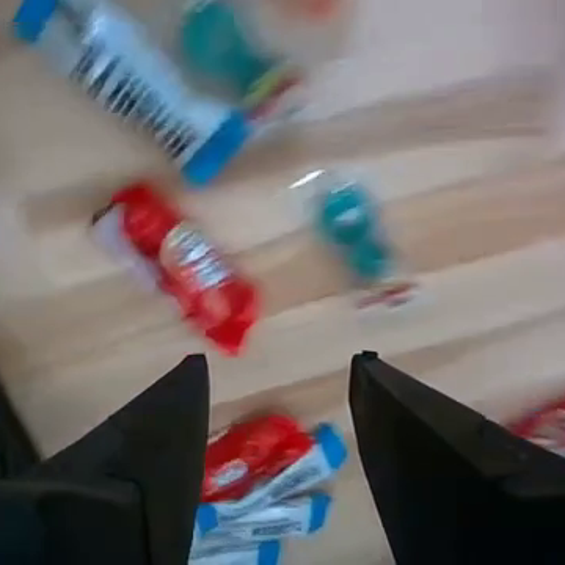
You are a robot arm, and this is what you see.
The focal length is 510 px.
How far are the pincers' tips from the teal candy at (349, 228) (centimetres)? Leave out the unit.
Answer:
14.2
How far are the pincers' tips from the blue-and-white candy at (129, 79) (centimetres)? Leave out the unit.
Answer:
13.3
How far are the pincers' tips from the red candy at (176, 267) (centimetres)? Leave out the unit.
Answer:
12.0
